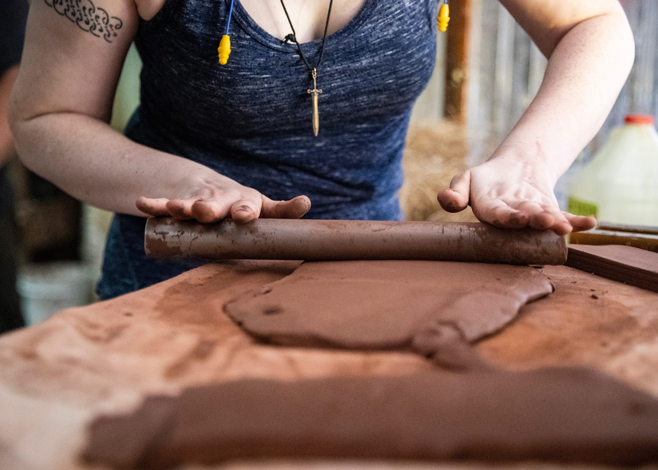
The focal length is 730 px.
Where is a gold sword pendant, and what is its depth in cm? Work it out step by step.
Location: (315, 103)
Edge pixels: (314, 68), (316, 136)
Apparent size = √((316 − 314)² + (136 − 68)²) = 68 px
True size ≈ 8.3 cm
Depth = focal length × true size / apparent size = 730 × 8.3 / 68 = 89.1 cm
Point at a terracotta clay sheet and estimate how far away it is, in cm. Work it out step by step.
Location: (390, 305)
Edge pixels: (224, 311), (551, 289)
Apparent size = √((551 − 224)² + (311 − 289)²) = 328 px
True size ≈ 28.2 cm
Depth = focal length × true size / apparent size = 730 × 28.2 / 328 = 62.8 cm
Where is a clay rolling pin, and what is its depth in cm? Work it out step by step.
Location: (351, 240)
Edge pixels: (144, 237), (565, 247)
Apparent size = √((565 − 144)² + (247 − 237)²) = 421 px
True size ≈ 42.9 cm
Depth = focal length × true size / apparent size = 730 × 42.9 / 421 = 74.4 cm
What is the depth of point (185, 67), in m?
0.851
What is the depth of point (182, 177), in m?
0.792
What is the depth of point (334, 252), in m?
0.751
